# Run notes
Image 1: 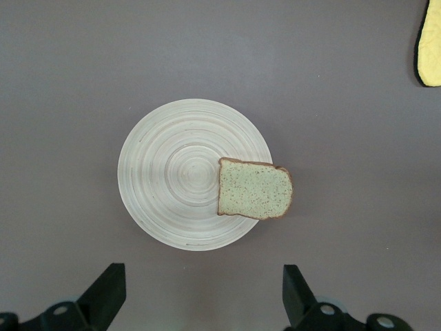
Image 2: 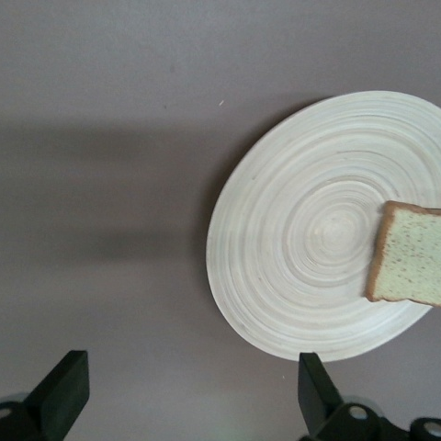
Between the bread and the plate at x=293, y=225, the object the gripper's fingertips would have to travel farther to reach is the bread.
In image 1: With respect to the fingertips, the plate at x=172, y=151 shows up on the left side of the frame.
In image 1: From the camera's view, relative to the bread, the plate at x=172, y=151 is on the left.
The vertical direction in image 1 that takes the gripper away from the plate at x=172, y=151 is down.
